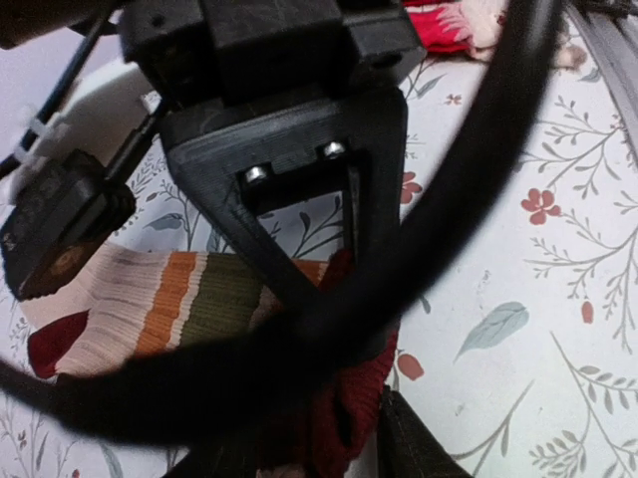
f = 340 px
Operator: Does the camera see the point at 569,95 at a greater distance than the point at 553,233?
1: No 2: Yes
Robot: 2
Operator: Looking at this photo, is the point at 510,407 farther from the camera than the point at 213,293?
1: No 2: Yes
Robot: 1
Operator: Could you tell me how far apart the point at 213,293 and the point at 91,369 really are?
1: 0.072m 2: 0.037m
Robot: 1
